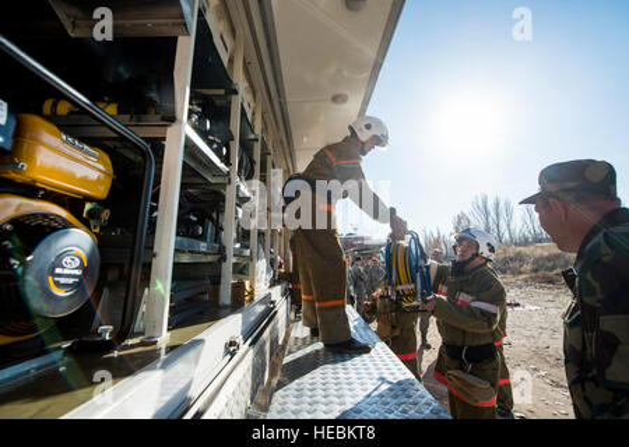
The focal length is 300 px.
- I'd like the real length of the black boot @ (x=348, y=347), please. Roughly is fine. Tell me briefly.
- The longest measurement of the black boot @ (x=348, y=347) is around 1 foot.
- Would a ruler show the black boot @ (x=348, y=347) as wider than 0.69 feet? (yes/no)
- no
